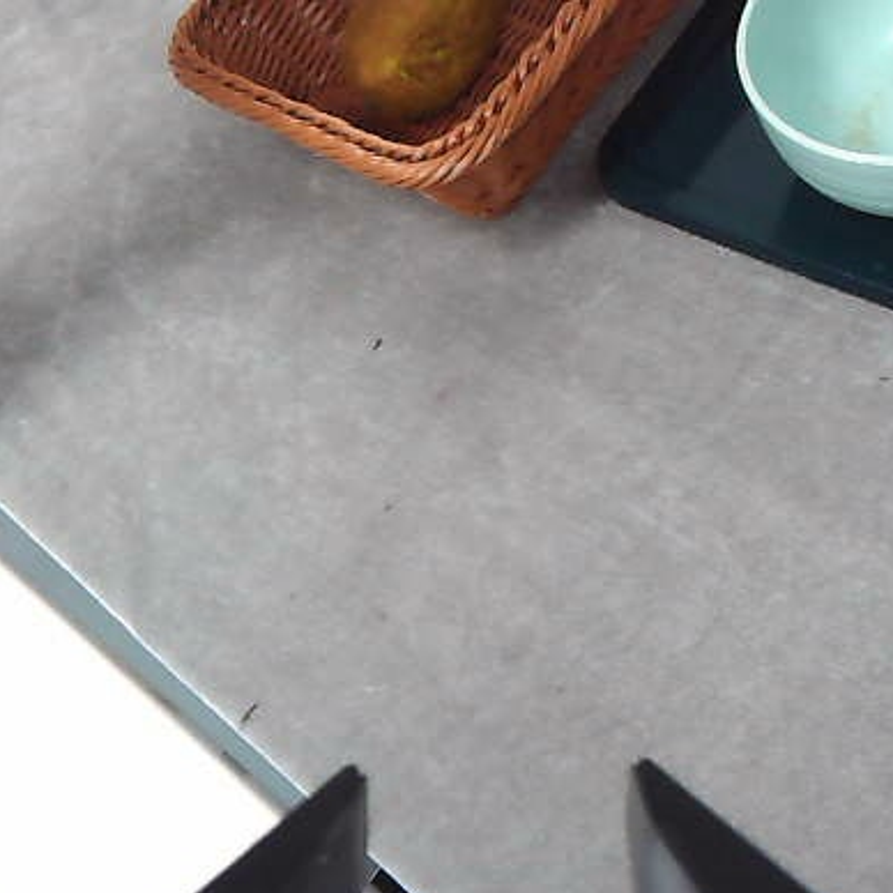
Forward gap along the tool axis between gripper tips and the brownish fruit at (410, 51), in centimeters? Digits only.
36
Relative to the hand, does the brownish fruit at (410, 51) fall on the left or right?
left
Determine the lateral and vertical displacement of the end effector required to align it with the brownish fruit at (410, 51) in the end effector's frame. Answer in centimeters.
left by 3, up by 11
